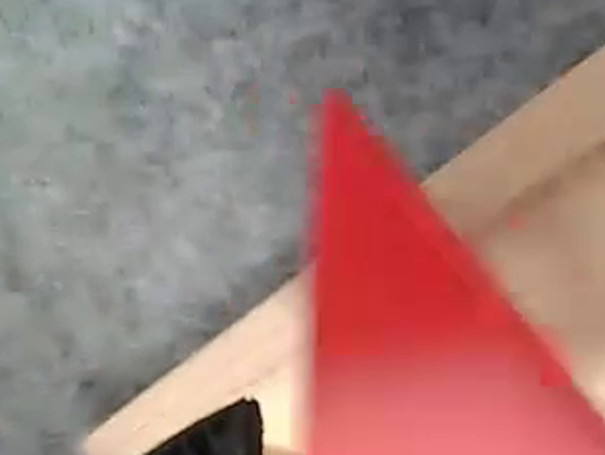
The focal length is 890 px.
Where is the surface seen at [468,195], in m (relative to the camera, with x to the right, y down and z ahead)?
(0.026, -0.005, 0.139)

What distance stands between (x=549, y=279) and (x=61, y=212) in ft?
0.302

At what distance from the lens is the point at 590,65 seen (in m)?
0.128

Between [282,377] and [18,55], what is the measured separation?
77 millimetres

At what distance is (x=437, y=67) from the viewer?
5.73 inches

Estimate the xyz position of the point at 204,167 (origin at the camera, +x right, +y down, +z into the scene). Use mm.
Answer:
(-18, -11, 162)

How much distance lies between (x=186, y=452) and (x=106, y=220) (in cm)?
7.1

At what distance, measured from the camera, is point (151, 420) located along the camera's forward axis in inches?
6.45

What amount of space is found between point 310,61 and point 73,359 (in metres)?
0.079

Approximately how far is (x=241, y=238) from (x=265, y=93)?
0.027 m

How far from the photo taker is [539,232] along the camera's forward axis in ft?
0.471

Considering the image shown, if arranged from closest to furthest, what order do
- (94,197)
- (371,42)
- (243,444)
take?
(243,444), (371,42), (94,197)

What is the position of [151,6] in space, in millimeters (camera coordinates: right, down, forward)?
(-26, -38, 158)

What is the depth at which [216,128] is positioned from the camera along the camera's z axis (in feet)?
0.522

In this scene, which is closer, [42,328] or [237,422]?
[237,422]

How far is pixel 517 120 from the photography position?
0.134 metres

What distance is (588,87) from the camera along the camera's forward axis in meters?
0.129

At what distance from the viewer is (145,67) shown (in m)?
0.161

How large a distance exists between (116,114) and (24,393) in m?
0.064

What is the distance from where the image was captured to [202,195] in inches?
6.43

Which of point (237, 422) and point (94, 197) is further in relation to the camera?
point (94, 197)

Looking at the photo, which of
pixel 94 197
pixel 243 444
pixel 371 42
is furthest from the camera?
pixel 94 197
